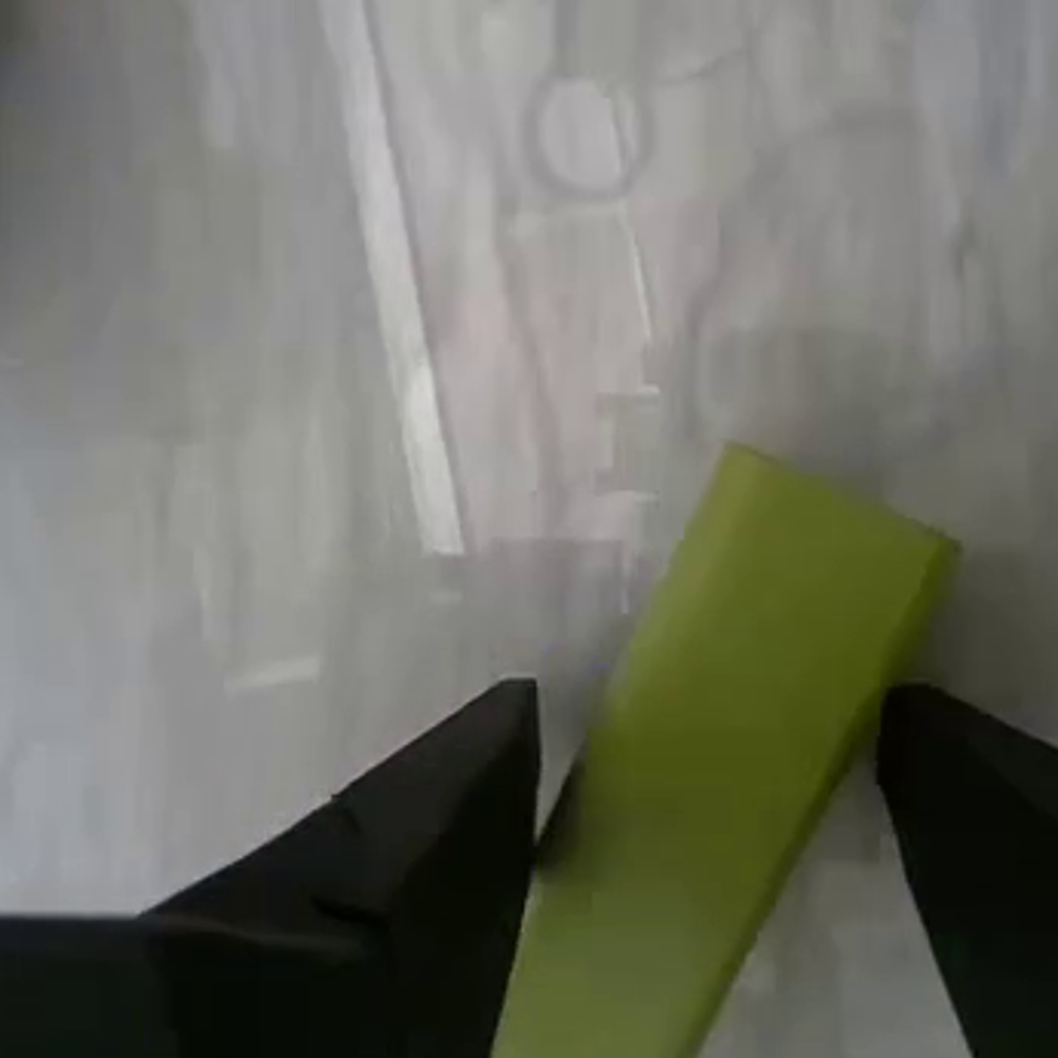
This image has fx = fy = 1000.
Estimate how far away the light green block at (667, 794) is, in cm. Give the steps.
True span ≈ 2.2 cm
Endpoints: (587, 754), (793, 857)
Span in pixels = √((793 − 587)² + (857 − 754)²) = 230 px
Depth = focal length × true span ÷ span in pixels = 1000 × 2.2 ÷ 230 = 9.6 cm
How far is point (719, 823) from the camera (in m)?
0.10
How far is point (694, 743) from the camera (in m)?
0.10
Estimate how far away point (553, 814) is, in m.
0.10
